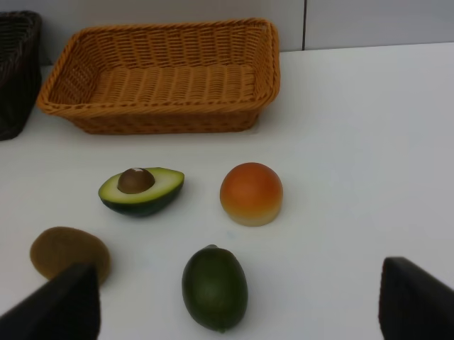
To reach the brown kiwi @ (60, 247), the avocado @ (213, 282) would have to move horizontally in the image, toward the left.
Gripper direction (vertical, image) to get away from the avocado: up.
